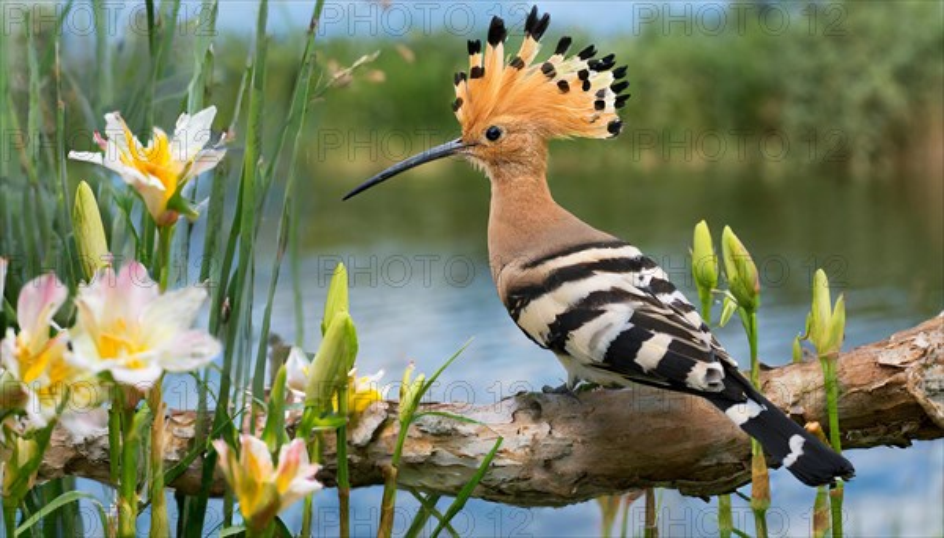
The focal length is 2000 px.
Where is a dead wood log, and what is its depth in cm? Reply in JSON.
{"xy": [608, 430], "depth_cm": 96.0}
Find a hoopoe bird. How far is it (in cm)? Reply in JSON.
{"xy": [581, 258], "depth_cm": 99.5}
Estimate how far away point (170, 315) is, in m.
0.735
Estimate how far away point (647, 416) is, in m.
0.957
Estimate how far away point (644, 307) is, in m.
0.951
